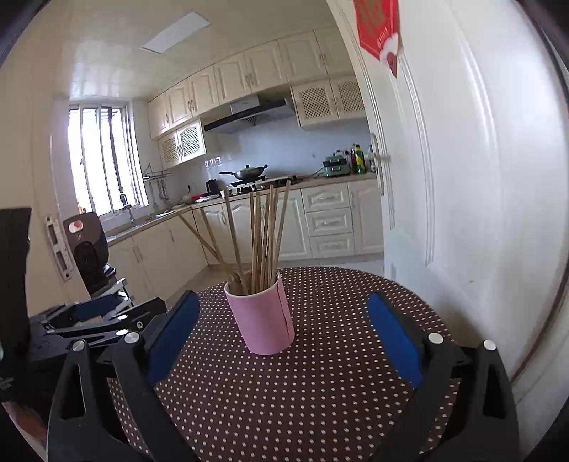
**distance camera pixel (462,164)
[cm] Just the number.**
25.9

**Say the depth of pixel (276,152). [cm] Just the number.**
215.2

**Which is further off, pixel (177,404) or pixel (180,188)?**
pixel (180,188)

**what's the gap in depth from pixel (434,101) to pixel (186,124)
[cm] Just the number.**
175.8

